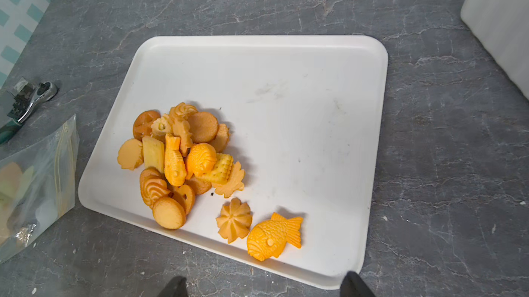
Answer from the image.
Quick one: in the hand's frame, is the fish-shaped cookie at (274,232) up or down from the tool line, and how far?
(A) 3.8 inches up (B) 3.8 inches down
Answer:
B
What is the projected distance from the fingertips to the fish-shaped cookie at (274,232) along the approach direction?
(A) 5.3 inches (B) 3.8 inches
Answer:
A
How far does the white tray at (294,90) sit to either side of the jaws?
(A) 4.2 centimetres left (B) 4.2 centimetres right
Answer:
B
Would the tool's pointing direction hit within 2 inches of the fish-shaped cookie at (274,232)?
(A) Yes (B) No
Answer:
B
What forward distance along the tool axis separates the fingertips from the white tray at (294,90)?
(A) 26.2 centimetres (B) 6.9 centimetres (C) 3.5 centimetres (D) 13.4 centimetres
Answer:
A
